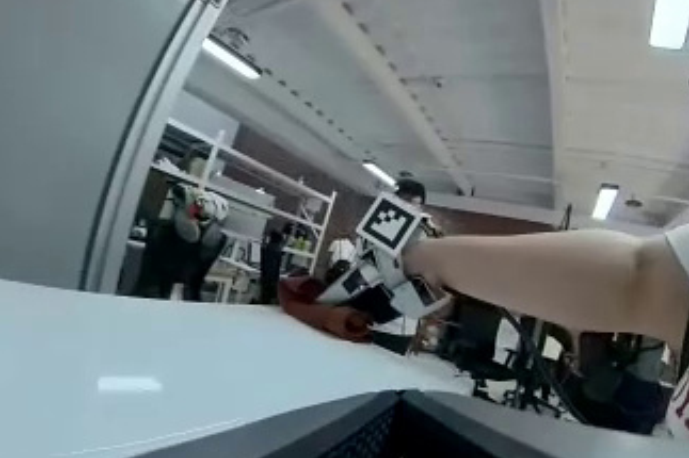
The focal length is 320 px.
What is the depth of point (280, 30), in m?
2.562
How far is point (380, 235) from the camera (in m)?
0.402
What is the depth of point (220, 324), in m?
0.311
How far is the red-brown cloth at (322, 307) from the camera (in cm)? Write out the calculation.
Actual span ≈ 14.2 cm
Edges: (278, 285), (368, 330)
Apparent span = √((368 - 278)² + (330 - 285)²) = 101 px
Depth = focal length · actual span / apparent span = 320 · 14.2 / 101 = 45.0 cm
